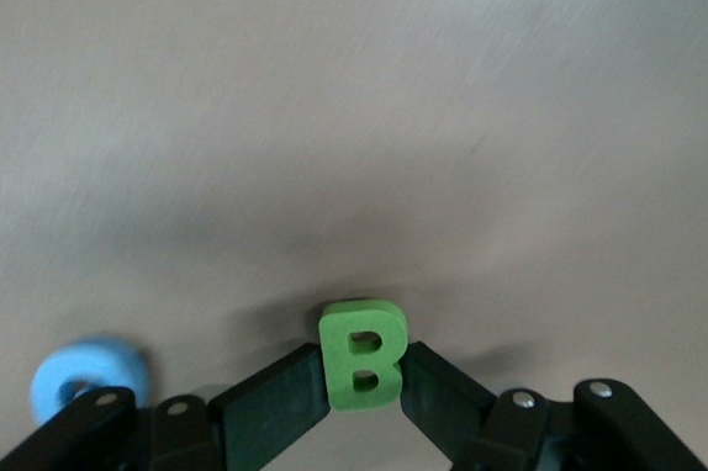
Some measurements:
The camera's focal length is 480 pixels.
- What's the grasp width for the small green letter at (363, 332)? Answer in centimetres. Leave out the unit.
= 2.3
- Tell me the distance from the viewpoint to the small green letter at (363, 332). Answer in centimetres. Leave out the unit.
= 14.6
